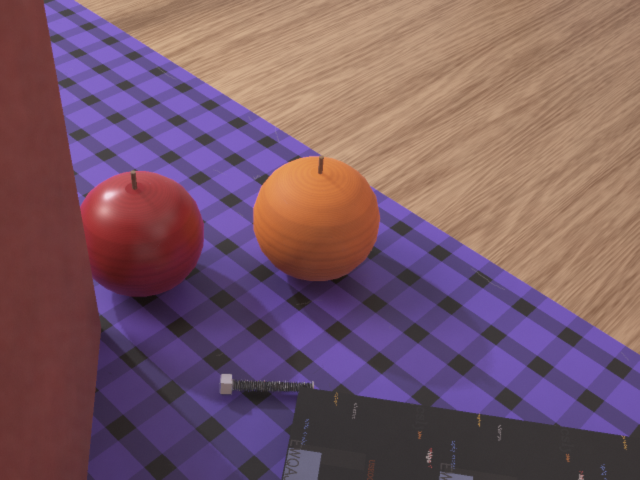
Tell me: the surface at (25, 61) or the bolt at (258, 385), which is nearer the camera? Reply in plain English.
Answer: The surface at (25, 61), by the look of it.
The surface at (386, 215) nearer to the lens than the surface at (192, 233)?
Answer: no
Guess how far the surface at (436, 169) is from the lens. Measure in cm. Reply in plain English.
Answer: Looks like 181.5 centimetres.
